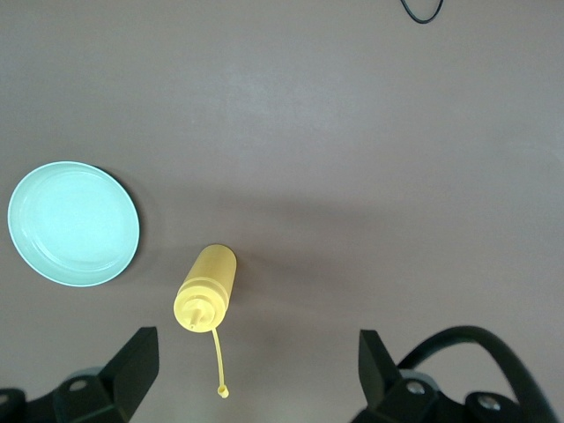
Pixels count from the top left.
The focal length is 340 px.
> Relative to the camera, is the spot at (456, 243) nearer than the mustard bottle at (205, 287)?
No.
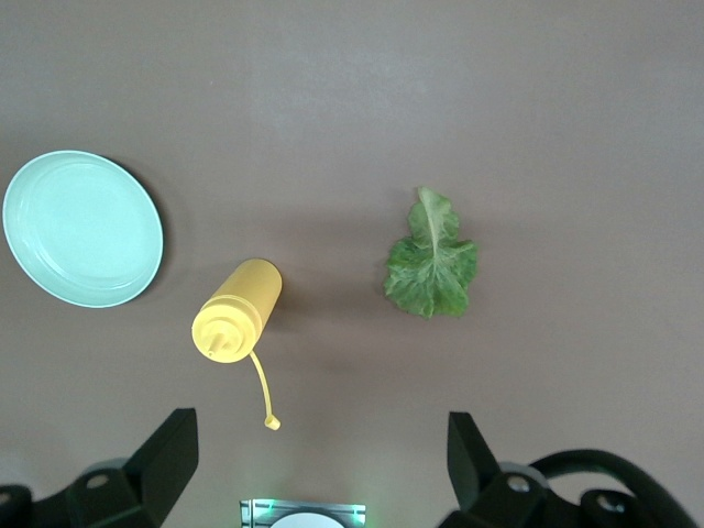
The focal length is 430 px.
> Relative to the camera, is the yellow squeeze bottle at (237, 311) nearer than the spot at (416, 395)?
Yes.
